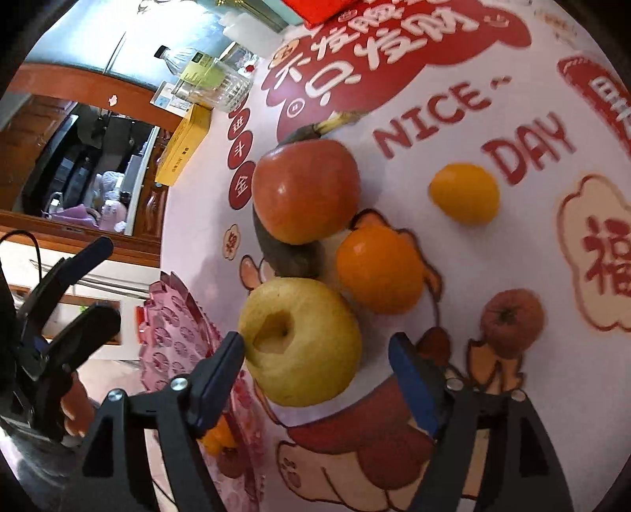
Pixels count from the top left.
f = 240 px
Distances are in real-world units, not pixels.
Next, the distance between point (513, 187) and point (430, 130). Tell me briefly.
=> Straight line: 6.7 centimetres.
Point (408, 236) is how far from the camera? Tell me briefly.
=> Maybe 13.3 centimetres.
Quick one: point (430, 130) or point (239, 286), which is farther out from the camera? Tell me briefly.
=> It's point (239, 286).
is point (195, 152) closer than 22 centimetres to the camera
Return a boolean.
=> False
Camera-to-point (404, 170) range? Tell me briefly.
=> 13.8 centimetres, roughly.
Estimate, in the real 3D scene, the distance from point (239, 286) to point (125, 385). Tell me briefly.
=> About 152.3 centimetres.
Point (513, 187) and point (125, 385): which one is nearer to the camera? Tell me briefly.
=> It's point (513, 187).
